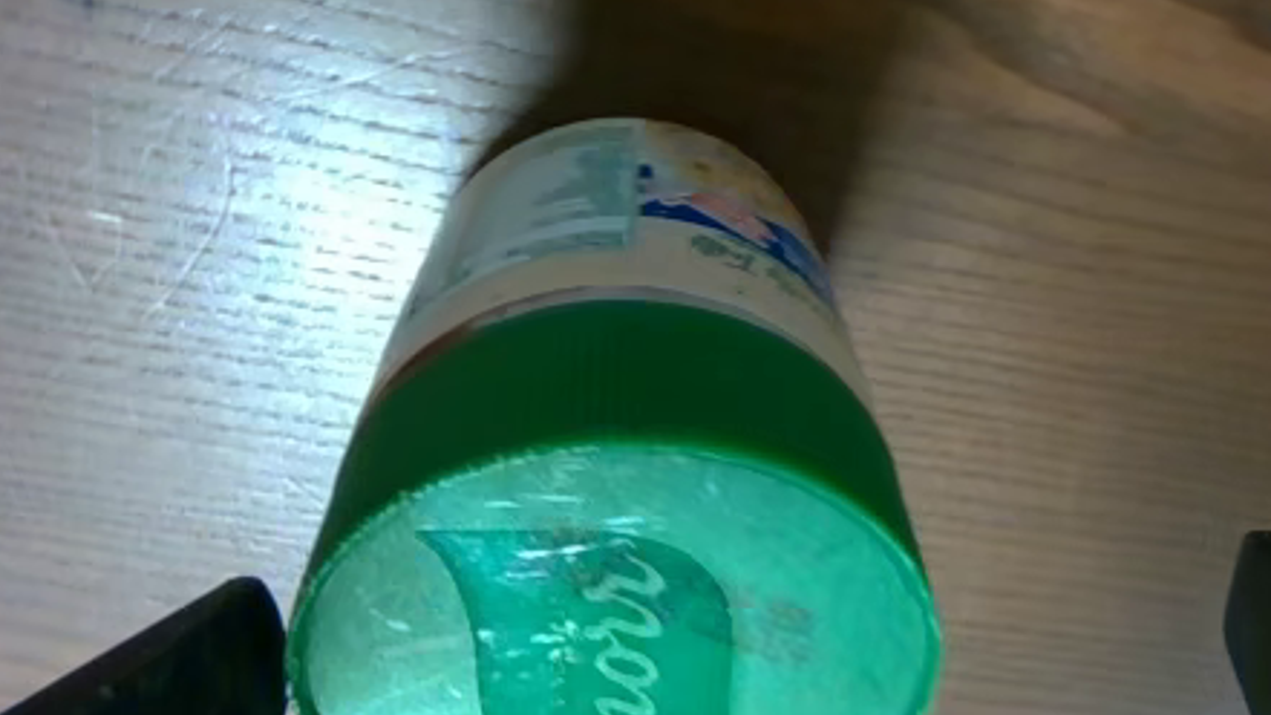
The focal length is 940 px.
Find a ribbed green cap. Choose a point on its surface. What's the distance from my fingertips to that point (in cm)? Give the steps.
Where the fingertips would meet: pixel (727, 636), depth ≈ 9.5 cm
Ribbed green cap: pixel (618, 615), depth ≈ 8.7 cm
Ahead = object depth - fingertip depth = 8.7 - 9.5 = -0.8 cm
Right of the fingertips ≈ -1.0 cm
Down from the fingertips ≈ -0.5 cm
Total distance = sqrt(ahead^2 + right^2 + down^2) = sqrt((-0.8)^2 + (-1.0)^2 + (-0.5)^2) = 1.4 cm
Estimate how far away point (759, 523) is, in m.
0.085
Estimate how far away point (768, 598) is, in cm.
8.8
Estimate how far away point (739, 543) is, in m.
0.085
